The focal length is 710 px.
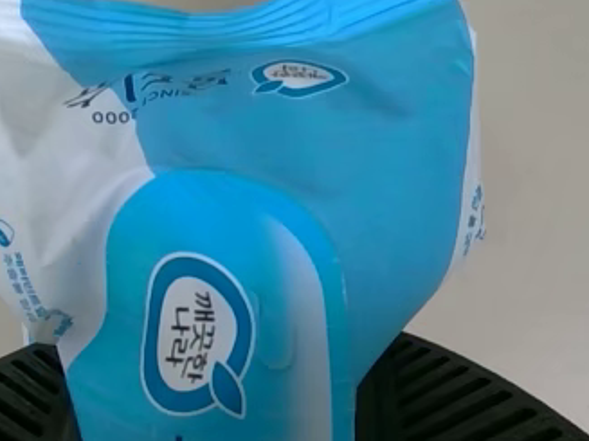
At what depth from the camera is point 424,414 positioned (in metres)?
0.095

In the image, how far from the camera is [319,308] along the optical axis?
0.083 m

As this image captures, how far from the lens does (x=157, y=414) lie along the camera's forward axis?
0.083 meters

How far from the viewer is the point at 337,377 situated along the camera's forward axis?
83mm

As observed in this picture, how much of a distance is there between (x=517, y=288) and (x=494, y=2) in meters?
0.068

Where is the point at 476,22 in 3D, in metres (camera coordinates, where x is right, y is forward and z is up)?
(0.043, 0.169, 0.046)

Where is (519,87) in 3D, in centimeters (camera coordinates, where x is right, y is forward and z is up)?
(5.3, 16.9, 3.1)

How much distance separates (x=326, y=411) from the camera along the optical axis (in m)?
0.082

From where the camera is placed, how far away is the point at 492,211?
166mm

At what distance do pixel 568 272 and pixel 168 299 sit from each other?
115 mm

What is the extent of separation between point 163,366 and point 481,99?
0.114 m

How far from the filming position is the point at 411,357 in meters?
0.106

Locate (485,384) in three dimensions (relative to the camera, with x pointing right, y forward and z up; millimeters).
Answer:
(28, 100, -24)

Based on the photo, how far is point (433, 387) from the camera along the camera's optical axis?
99mm

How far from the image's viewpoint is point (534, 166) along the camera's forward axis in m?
0.168

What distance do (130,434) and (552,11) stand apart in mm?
141
